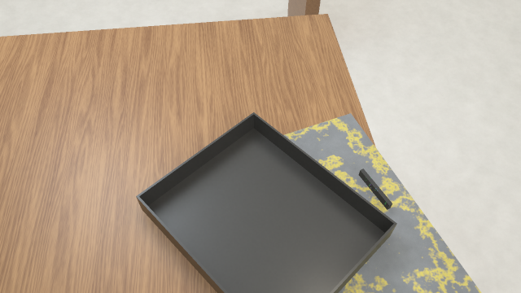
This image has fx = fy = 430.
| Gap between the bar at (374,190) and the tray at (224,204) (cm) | 4 |
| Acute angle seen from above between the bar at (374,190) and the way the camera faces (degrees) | 29 |
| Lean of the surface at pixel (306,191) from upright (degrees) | 90 |
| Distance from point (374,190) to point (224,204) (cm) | 30 |
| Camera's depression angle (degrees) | 53 |
